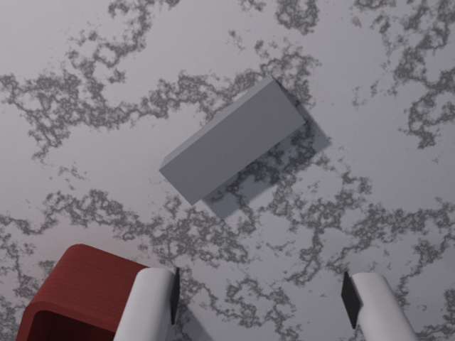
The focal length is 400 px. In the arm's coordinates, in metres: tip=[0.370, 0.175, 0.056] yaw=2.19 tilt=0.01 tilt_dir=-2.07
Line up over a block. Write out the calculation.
Block: pixel (232, 141)
Going straight down, the gripper lands at: (249, 144)
Gap right in the picture ≈ -0.011 m
Gap up in the picture ≈ 0.002 m
Picture right, in the arm's axes = (cos(yaw), sin(yaw)) = (cos(2.19), sin(2.19)) = (-0.580, 0.814)
Picture up, in the arm's axes = (-sin(yaw), cos(yaw)) = (-0.814, -0.580)
Move = gap right × picture right + gap up × picture up = -0.011 × (-0.580, 0.814) + 0.002 × (-0.814, -0.580) = (0.005, -0.010) m
New position = tip + move = (0.370, 0.175) + (0.005, -0.010) = (0.375, 0.165) m
Length of the move = √(0.005² + (-0.010)²) = 0.011 m
Lined up before the move (within 0.02 m)? 0.011 < 0.02, so yes
